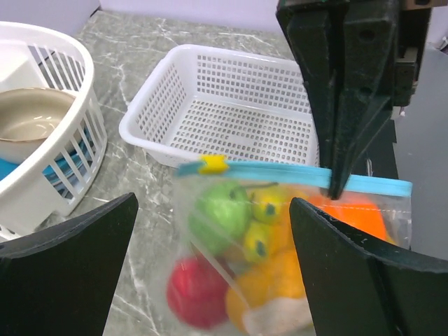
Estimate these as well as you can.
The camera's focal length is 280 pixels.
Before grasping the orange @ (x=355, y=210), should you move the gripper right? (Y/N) Y
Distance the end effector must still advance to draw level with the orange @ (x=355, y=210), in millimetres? Around 25 millimetres to go.
